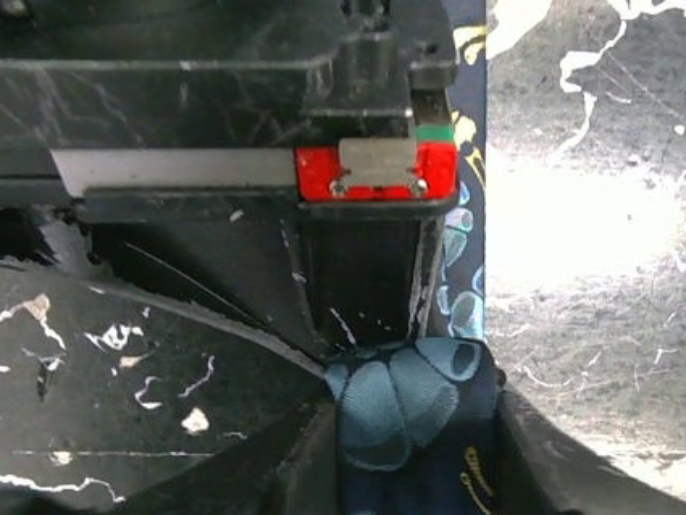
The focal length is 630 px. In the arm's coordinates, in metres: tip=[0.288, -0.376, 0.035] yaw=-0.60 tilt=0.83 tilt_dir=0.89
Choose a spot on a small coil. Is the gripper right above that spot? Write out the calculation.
Small coil: at (414, 459)
Spot straight below the gripper: (415, 392)
Gap right in the image ≈ -0.002 m
Gap up in the image ≈ -0.009 m
Image right, in the arm's axes = (cos(yaw), sin(yaw)) = (cos(-0.60), sin(-0.60)) = (0.825, -0.565)
Image up, in the arm's axes = (-sin(yaw), cos(yaw)) = (0.565, 0.825)
Move = gap right × image right + gap up × image up = -0.002 × (0.825, -0.565) + (-0.009) × (0.565, 0.825) = (-0.007, -0.006) m
New position = tip + move = (0.288, -0.376) + (-0.007, -0.006) = (0.281, -0.382) m
Length of the move = √((-0.007)² + (-0.006)²) = 0.009 m
Lined up (within 0.02 m)? 0.009 < 0.02, so yes
